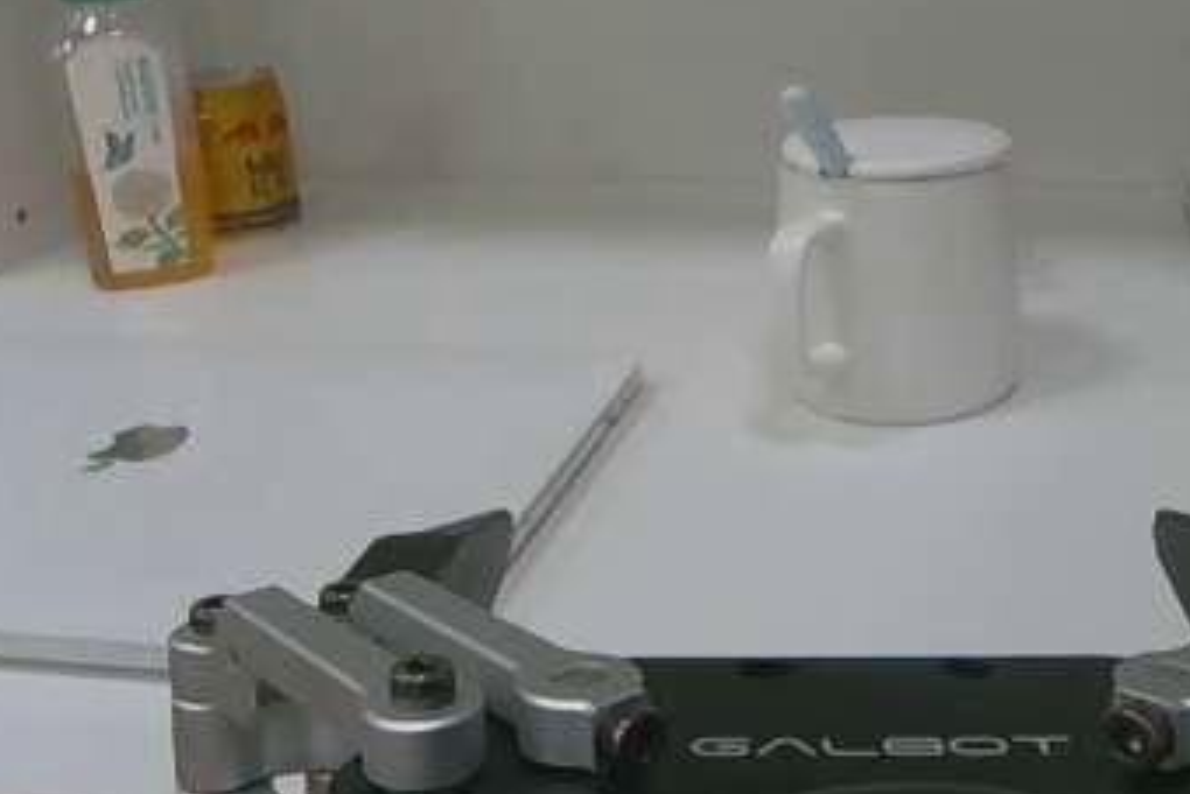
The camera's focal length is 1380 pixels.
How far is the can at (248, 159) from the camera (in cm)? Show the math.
Real span ≈ 8.6 cm
Edges: (236, 71), (258, 224)
Apparent span = √((258 - 236)² + (224 - 71)²) = 155 px
Distance from the camera = focal length × real span / apparent span = 1380 × 8.6 / 155 = 76.6 cm
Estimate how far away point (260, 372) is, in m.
0.541
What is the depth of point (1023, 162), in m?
0.797
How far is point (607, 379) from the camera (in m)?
0.516
